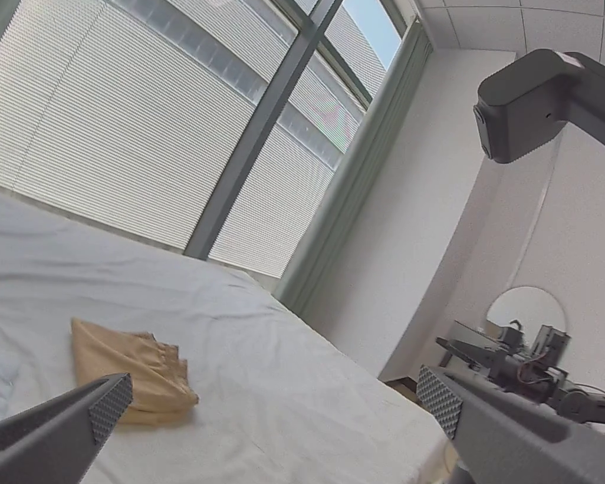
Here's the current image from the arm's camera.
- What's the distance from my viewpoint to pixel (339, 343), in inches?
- 89.9 inches.
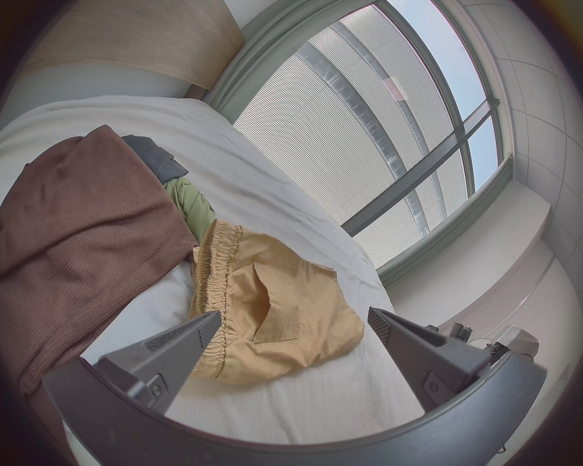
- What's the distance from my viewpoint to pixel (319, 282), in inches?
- 17.4 inches.
